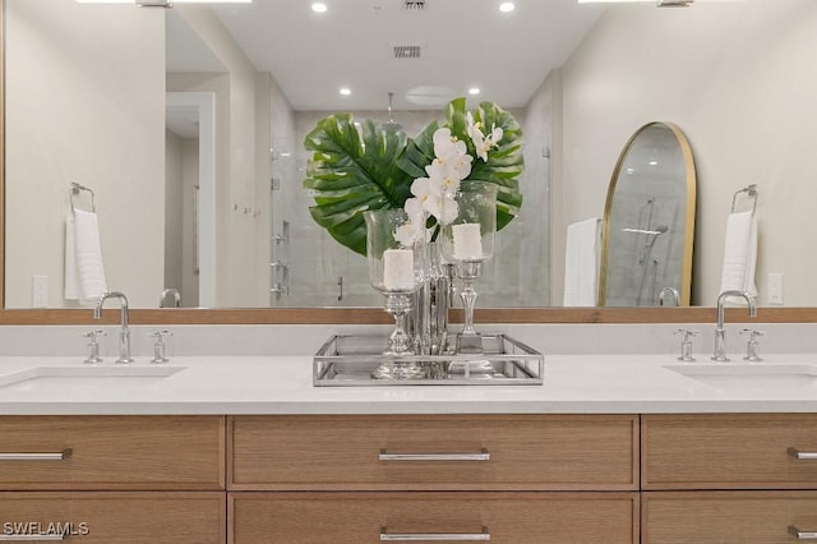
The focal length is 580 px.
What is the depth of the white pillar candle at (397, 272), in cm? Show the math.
Edges: (399, 249), (399, 291)
Physical span ~ 10.1 cm
Span in the image = 291 - 249 = 42 px
Depth = focal length * physical span / span in the image = 580 * 10.1 / 42 = 139.5 cm
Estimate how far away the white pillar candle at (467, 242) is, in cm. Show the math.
Edges: (467, 223), (467, 260)
Physical span ~ 9.1 cm
Span in the image = 260 - 223 = 37 px
Depth = focal length * physical span / span in the image = 580 * 9.1 / 37 = 142.6 cm
